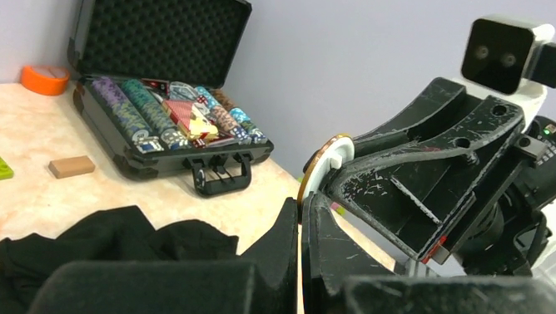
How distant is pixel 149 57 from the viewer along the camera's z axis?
70.7 cm

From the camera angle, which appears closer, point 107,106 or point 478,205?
point 478,205

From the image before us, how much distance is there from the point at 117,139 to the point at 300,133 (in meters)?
0.415

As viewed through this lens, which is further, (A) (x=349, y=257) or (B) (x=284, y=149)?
(B) (x=284, y=149)

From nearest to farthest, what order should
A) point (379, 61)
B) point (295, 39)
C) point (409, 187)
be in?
point (409, 187), point (379, 61), point (295, 39)

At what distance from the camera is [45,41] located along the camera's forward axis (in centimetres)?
61.1

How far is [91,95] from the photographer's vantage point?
23.55 inches

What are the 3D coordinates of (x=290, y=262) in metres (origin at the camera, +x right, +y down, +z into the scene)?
(0.003, 0.024, 0.081)

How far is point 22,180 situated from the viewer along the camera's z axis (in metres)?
0.473

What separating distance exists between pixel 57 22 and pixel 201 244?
16.88 inches

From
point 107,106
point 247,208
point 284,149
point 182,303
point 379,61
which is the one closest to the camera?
point 182,303

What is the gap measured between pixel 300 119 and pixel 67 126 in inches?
18.14

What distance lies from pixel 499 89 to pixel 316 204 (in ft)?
0.539

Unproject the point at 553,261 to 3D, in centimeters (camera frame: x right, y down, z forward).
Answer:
(34.4, 13.1, 41.7)

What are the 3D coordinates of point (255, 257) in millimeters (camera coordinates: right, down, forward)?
(-5, 24, 84)

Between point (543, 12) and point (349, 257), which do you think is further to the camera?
point (543, 12)

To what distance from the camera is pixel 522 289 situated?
3.1cm

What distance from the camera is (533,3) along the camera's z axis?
60.2 cm

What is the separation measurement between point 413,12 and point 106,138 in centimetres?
60.2

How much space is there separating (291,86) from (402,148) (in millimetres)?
680

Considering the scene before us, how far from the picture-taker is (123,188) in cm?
54.7

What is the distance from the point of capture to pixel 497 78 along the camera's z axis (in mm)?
217

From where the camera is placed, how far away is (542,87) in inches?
8.22
